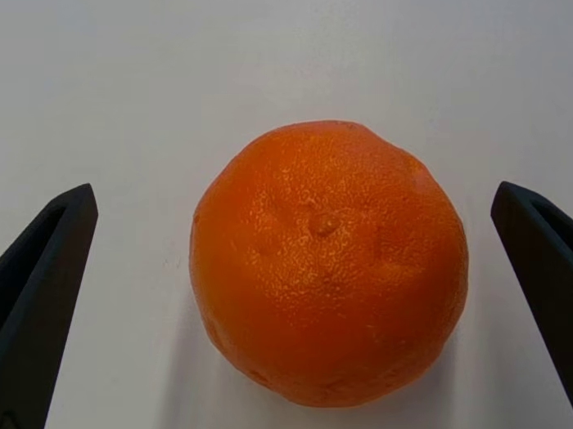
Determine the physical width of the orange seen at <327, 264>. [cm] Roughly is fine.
I'd put it at 7 centimeters.
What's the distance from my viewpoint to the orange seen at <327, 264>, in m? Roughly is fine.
It's about 0.11 meters away.
